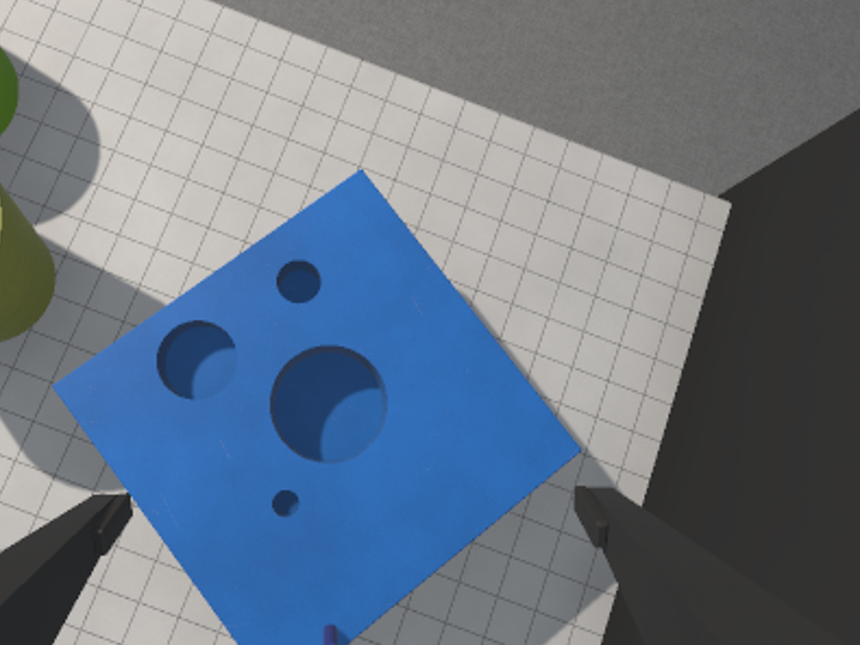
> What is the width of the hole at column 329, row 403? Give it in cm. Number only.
4.4
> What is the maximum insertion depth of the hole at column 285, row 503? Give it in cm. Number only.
0.7
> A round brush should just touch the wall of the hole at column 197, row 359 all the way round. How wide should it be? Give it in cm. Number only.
2.9
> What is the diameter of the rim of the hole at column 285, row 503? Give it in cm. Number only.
1.0
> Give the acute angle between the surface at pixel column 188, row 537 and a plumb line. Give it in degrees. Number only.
90
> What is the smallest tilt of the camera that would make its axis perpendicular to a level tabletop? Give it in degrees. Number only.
13
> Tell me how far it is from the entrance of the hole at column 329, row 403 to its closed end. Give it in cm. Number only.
2.2
